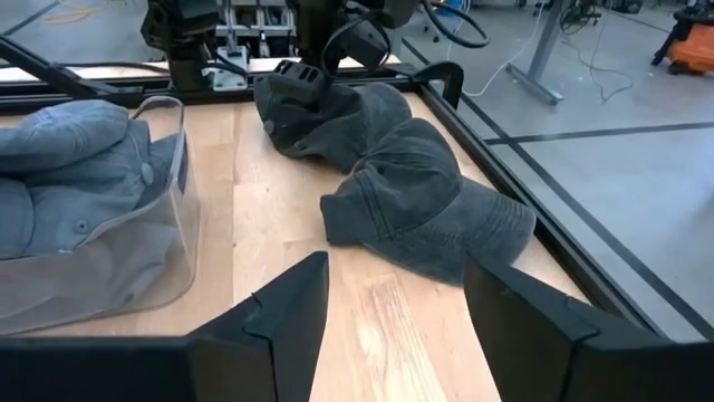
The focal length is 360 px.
1. To measure how far the hat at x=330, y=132 is from the gripper, holding the tape's zero end at the gripper, which way would the tape run as seen from the camera, left or right?
Left
2. Taking rightward in the camera view as positive, is the sideways position of the hat minus that of the gripper positive or negative?
Negative
